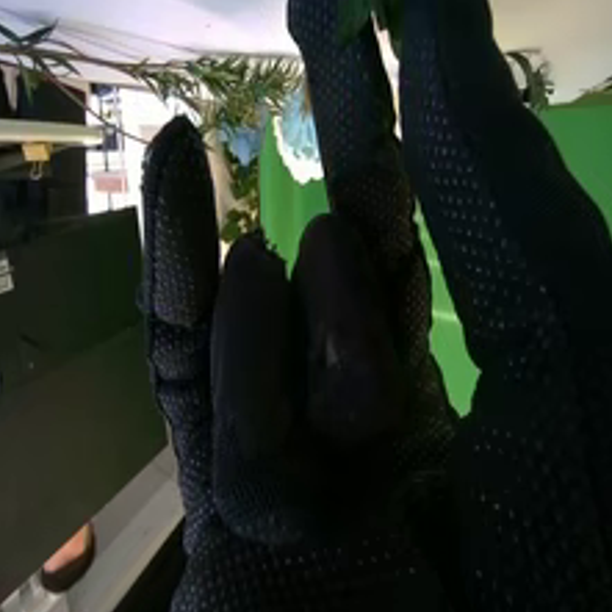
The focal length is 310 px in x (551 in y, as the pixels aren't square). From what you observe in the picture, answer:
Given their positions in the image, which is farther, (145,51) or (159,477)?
(159,477)

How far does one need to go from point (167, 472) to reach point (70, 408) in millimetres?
3471

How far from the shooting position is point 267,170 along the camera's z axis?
3.449 ft

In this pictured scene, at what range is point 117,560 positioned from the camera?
3.072m

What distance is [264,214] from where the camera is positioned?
1081 millimetres

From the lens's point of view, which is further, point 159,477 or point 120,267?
point 159,477

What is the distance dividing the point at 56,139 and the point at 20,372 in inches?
9.95

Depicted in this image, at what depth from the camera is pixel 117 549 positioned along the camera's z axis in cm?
315.0

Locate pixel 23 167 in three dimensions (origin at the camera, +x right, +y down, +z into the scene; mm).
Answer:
(-518, -143, 571)

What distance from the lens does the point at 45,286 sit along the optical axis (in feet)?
2.004

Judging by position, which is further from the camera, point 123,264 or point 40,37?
point 123,264

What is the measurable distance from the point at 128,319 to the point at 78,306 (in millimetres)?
104

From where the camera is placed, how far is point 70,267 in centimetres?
64.4

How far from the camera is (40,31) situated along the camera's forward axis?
0.446 ft

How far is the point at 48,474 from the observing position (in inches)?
24.49

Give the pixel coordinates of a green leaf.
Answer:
(358, 12)

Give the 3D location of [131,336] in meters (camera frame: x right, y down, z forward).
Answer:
(-0.417, 0.041, 0.746)

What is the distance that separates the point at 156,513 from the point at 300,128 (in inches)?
149.38
